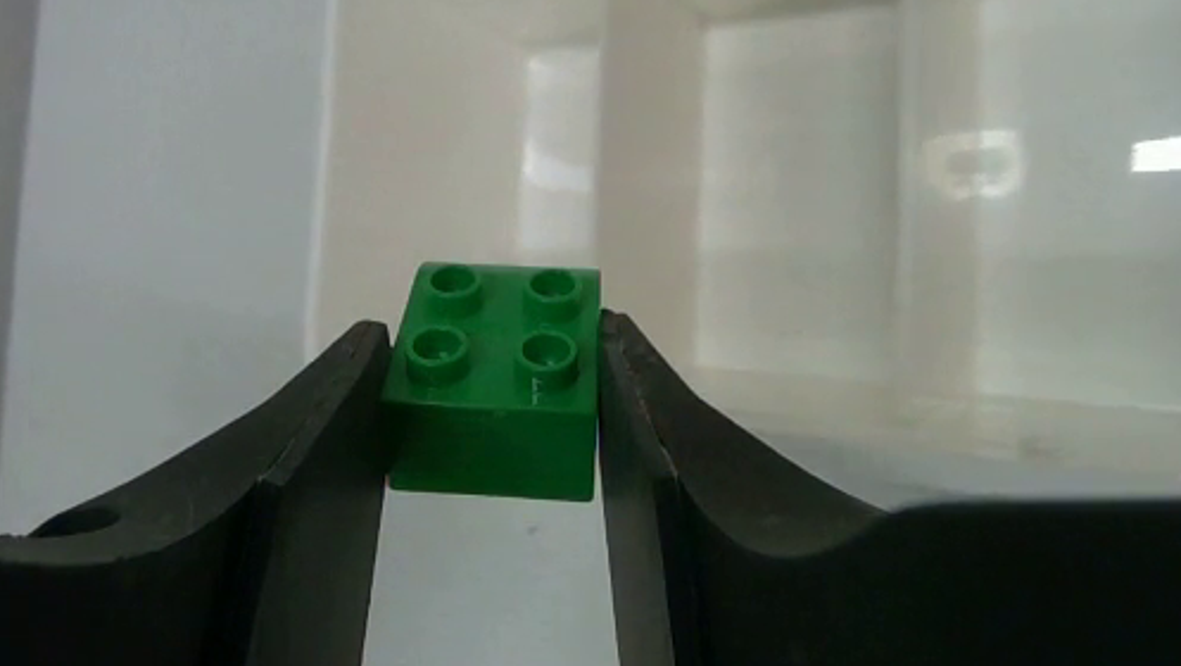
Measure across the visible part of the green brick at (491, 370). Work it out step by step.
Actual size ~ 3.7 cm
Edge pixels: (486, 494), (496, 268)
Apparent size = sqrt((496 - 486)**2 + (494 - 268)**2) = 226 px
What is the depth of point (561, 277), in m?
0.151
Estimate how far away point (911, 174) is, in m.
0.210
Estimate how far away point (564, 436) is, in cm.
13.0
